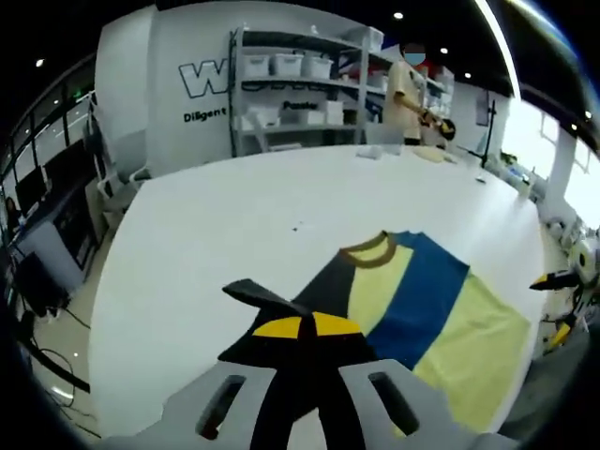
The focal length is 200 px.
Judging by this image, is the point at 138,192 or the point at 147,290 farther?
the point at 138,192

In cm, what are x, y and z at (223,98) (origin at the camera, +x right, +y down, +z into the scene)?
(-96.4, -150.0, 189.3)

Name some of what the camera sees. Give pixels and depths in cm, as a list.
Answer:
- brown collar (370, 251): 36.4 cm
- person (407, 94): 119.4 cm
- dark sleeve (267, 295): 13.0 cm

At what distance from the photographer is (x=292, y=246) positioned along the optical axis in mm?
381

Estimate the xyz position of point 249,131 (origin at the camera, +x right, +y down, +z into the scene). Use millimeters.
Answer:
(-528, -900, 1735)

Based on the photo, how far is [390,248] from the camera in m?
0.37

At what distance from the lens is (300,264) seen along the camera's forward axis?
343 mm

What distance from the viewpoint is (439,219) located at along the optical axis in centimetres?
47.6

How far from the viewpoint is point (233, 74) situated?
1721 millimetres

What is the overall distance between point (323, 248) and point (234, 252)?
0.17m

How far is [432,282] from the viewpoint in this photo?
296 millimetres

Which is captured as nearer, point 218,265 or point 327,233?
point 218,265

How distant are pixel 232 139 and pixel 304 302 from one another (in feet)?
8.01

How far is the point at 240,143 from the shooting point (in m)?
1.80

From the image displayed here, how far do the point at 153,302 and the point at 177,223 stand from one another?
23.4 cm

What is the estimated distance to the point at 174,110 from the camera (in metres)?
1.65

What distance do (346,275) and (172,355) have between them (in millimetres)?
301

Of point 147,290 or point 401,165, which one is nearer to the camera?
point 147,290
